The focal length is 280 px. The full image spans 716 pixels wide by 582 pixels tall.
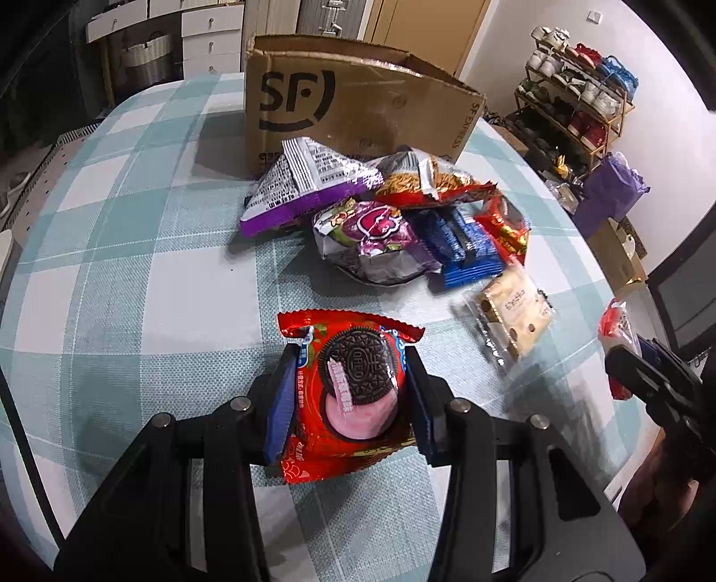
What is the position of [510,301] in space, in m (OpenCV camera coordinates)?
(0.114, 0.015, 0.174)

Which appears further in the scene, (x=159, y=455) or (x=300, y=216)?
(x=300, y=216)

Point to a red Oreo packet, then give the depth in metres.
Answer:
[358, 403], 0.091 metres

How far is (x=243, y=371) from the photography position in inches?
5.30

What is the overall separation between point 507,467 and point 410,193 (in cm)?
19.5

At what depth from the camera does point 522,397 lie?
0.513ft

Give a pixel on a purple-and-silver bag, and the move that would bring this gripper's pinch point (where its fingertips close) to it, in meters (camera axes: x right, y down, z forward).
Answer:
[309,184], offset (-0.025, -0.093, 0.026)

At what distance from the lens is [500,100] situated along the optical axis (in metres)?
1.61

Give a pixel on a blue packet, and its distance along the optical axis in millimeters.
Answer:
[461, 246], 181 millimeters

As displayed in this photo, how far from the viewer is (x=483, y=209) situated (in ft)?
0.72

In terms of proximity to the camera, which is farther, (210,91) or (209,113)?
(210,91)

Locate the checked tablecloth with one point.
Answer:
[134, 278]

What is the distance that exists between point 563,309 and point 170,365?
0.32 meters

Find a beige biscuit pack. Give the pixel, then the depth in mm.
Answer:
(510, 309), 171 mm

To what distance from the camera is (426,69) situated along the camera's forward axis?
236 millimetres

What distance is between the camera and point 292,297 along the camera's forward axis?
165mm

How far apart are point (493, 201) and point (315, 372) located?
0.698 feet

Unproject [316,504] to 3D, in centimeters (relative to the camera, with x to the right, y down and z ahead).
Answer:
(-1.7, 11.2, 10.5)

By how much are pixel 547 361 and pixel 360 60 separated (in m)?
0.27

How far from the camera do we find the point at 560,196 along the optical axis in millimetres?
867

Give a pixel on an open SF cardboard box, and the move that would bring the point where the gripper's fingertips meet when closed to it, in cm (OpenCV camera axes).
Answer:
(340, 99), offset (-0.7, -16.6, 3.8)

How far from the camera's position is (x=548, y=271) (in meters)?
0.23

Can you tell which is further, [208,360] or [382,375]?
[208,360]
